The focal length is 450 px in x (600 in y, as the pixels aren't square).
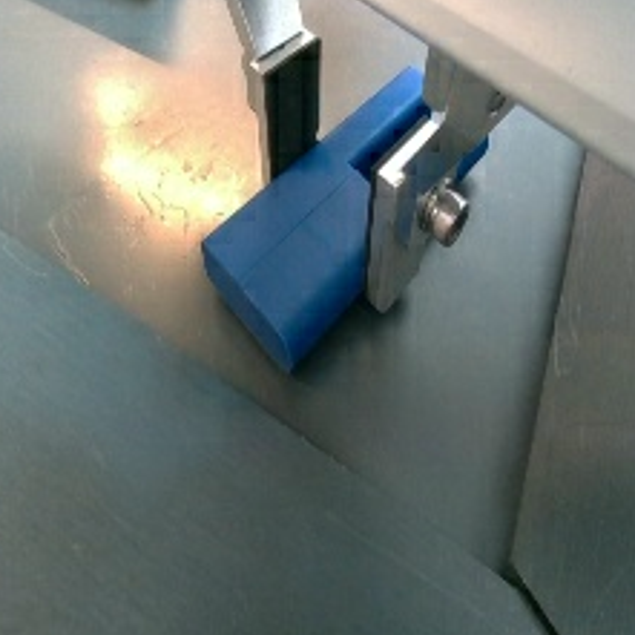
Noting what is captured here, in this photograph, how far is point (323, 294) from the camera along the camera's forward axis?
0.434ft

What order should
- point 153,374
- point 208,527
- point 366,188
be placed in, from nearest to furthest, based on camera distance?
point 208,527 < point 153,374 < point 366,188

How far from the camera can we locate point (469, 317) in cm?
14.5

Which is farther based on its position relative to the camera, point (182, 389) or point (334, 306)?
point (334, 306)

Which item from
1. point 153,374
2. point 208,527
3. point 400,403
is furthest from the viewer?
point 400,403

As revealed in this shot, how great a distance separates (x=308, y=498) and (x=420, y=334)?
63 mm

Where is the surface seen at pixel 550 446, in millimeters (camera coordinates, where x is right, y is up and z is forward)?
(59, -24, 113)

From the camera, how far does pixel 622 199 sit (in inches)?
5.61

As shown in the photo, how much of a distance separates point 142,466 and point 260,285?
0.189 ft

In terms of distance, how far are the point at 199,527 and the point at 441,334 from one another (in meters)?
0.09

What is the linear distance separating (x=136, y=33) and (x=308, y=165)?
114 millimetres

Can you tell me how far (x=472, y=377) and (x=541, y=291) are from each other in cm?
3.8

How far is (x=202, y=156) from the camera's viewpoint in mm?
173

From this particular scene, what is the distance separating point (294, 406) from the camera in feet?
0.42

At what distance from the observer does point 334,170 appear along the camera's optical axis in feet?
0.50

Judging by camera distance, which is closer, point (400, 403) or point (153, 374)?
point (153, 374)

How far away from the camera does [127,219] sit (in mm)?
157

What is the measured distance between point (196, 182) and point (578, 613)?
0.15 m

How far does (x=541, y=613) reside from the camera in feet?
0.32

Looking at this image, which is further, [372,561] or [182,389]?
[182,389]

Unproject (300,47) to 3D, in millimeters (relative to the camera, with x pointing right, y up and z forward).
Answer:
(-5, 62, 136)

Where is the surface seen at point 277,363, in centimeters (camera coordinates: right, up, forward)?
(-1.2, -1.0, 12.9)

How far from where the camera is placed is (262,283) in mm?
132
